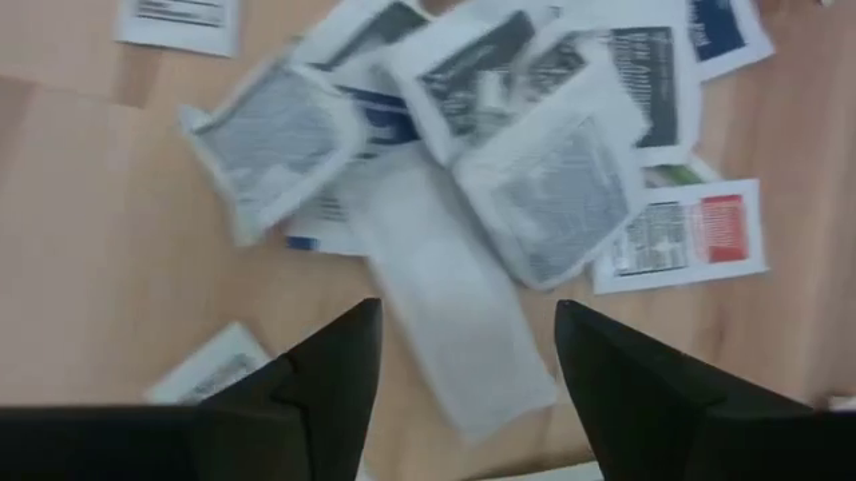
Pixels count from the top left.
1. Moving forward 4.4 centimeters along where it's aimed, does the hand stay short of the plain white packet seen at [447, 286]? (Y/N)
N
